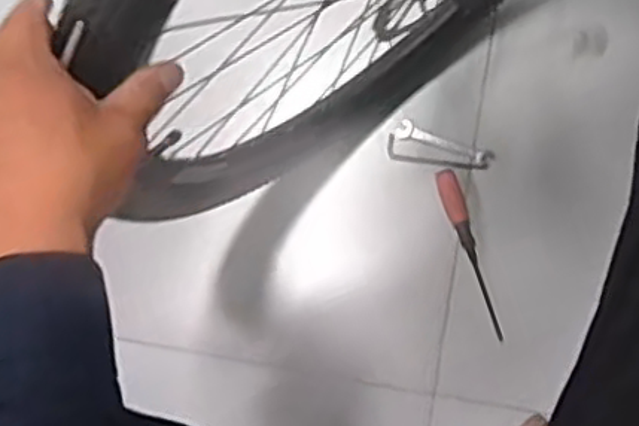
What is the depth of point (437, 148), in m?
1.06
